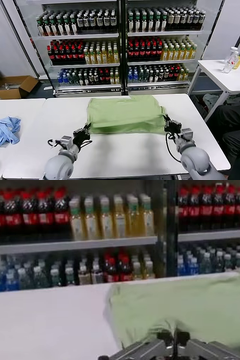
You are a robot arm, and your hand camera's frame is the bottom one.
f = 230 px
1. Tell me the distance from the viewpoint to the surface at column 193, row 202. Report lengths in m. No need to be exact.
1.20 m
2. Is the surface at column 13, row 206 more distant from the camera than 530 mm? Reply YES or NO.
YES
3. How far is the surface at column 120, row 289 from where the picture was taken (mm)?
503 mm
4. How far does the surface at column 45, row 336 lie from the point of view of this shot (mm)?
399 mm
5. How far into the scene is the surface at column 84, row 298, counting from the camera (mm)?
500 mm
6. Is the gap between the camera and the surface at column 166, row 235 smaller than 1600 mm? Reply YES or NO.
YES
